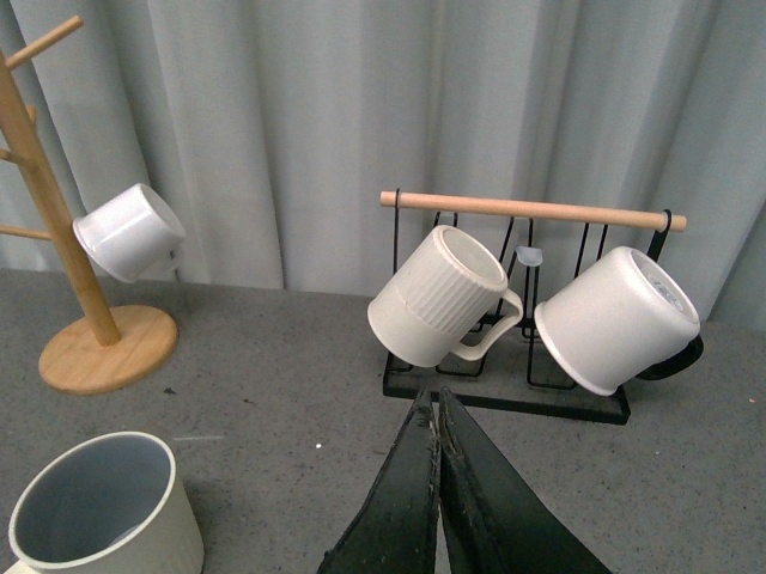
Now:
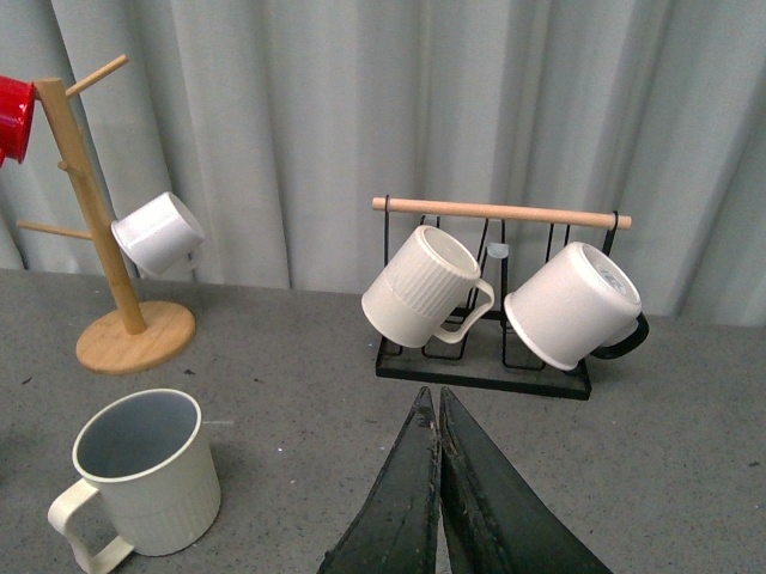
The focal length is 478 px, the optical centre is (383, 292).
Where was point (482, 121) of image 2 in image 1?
[506, 101]
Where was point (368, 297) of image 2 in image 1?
[375, 308]
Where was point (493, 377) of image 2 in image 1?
[517, 397]
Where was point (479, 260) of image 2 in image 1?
[504, 264]
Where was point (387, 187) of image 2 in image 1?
[394, 178]
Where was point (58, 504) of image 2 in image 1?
out of view
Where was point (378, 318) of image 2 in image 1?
[388, 334]
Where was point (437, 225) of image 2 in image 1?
[455, 223]
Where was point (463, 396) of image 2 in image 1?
[484, 420]
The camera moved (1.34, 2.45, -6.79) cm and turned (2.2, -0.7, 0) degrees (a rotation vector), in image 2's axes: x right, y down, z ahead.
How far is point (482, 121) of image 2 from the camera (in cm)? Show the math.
Match in image 1: (506, 101)
Lens distortion: small
With the camera's turn undone = (506, 101) rotated by (-2.2, 0.7, 0) degrees = (510, 121)
Parallax in x = 510 − 482 = 28 px
Pixels from centre = 510 − 383 = 127 px
Depth = (focal length × move right − pixels from centre × move ahead) / parallax = (478 × 1.34 − 127 × (-6.79)) / 28 = (640.52 − (-862.33)) / 28 = 1502.85 / 28 = 53.7 cm
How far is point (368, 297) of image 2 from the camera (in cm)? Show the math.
Match in image 1: (375, 308)
Lens distortion: small
With the camera's turn undone = (375, 308) rotated by (-2.2, 0.7, 0) degrees = (381, 326)
Parallax in y = 326 − 297 = 29 px
Pixels from centre = 326 − 292 = 34 px
Depth = (focal length × move down − pixels from centre × move ahead) / parallax = (478 × 2.45 − 34 × (-6.79)) / 29 = (1171.1 − (-230.86)) / 29 = 1401.96 / 29 = 48.3 cm
